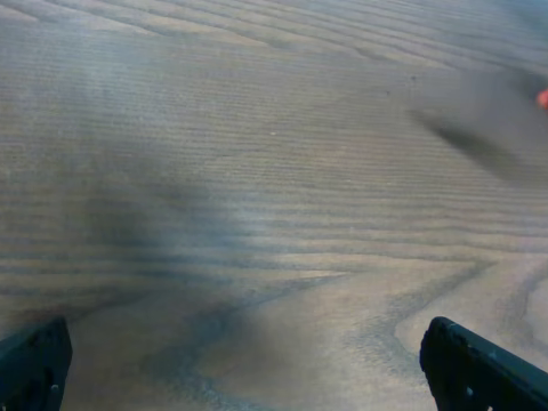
i need the depth for the spot at <65, 118>
(Unit: mm) Format: JSON
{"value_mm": 203}
What's the spatial distance between the spot at <435, 276> and the spot at <244, 150>, in mm? Format: JSON
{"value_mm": 143}
what is distance of the spot at <435, 276> to the camera
(Unit: mm) Format: JSON
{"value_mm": 239}
how far away is the spot at <65, 118> from the spot at <107, 230>
(Unit: mm) Format: JSON
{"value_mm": 74}
Please compute the straight-line distance between the spot at <330, 273> and the spot at <5, 244>. (Unit: mm) Format: JSON
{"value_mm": 168}
Find the distance between the spot at <244, 150> and the camera. (Unit: mm) Format: JSON
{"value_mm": 234}
Need the closer of the spot at <379, 41> and the spot at <5, 244> to the camera. Format: JSON
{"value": "spot at <5, 244>"}
How far does the camera sit from the spot at <330, 273>, in mm? Format: JSON
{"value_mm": 215}
